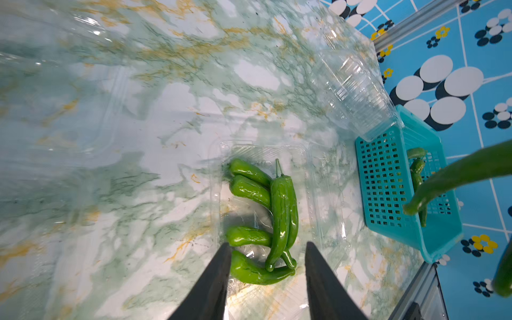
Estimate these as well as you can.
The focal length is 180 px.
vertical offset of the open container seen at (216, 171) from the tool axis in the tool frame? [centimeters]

down 3.3 cm

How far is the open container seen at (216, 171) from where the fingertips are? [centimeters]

14.1 cm

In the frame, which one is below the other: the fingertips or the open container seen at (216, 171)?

the fingertips

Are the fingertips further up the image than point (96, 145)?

no

